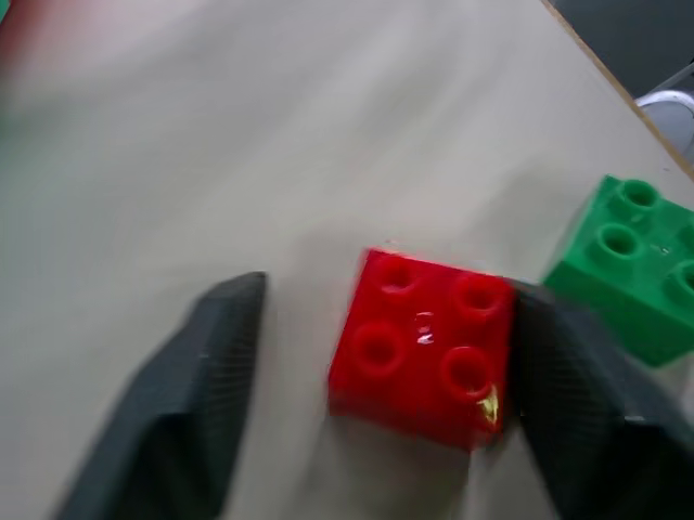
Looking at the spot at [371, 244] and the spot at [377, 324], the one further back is the spot at [371, 244].
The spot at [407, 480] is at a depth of 87 mm.
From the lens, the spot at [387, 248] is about 114 mm away.
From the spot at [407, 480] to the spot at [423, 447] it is 7 mm.
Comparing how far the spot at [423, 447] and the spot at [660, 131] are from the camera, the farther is the spot at [660, 131].
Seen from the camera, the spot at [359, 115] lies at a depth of 144 mm.
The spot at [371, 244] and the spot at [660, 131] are 105 mm apart.
